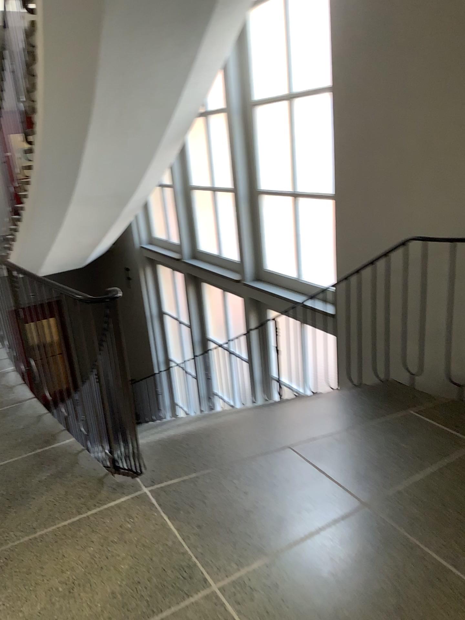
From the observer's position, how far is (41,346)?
120 inches

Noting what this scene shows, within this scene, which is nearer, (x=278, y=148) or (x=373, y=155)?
(x=373, y=155)

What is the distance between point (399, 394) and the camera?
121 inches

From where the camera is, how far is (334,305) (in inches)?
170

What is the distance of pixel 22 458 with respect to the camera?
8.96 ft

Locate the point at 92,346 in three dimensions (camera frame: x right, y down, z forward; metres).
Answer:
(-0.73, 0.20, 2.65)

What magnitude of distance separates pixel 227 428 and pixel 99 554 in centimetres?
99

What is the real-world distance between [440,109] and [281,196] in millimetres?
2102

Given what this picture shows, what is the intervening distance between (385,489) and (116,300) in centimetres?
148

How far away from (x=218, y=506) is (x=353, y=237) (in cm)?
239

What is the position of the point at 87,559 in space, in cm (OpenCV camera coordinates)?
(-57, 98, 201)

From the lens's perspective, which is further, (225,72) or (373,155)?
(225,72)

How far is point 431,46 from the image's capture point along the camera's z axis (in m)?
2.98

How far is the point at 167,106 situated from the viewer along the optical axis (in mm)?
4586

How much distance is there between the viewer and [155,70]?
13.3ft

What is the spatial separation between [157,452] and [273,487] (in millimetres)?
658

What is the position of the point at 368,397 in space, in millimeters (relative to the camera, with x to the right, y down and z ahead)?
(799, 528, 3064)

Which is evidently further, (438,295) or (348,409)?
(438,295)

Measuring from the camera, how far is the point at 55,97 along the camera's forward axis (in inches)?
161

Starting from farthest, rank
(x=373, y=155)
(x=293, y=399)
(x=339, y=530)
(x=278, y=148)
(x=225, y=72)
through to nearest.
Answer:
(x=278, y=148) > (x=225, y=72) > (x=373, y=155) > (x=293, y=399) > (x=339, y=530)

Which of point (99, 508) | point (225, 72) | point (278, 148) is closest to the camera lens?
point (99, 508)

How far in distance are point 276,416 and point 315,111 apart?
268 cm

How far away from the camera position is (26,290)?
2.97m
